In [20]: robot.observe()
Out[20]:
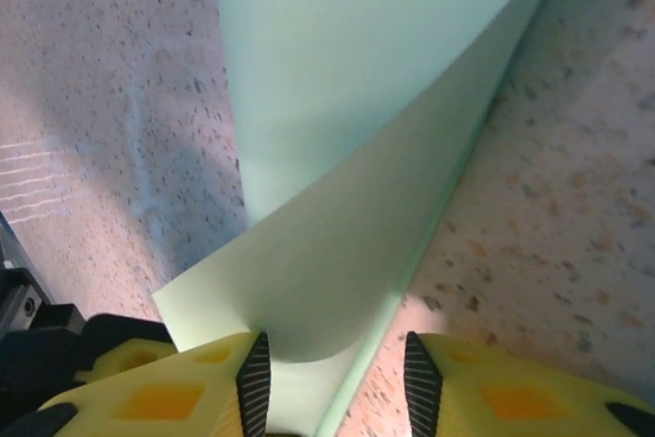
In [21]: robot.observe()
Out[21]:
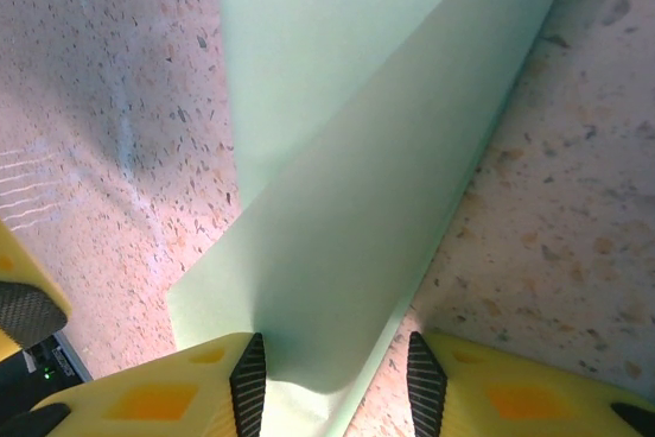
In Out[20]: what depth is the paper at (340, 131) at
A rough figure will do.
The camera is 0.10 meters from the paper at (340, 131).

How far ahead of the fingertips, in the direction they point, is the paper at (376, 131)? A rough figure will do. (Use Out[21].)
Roughly 0.01 meters.

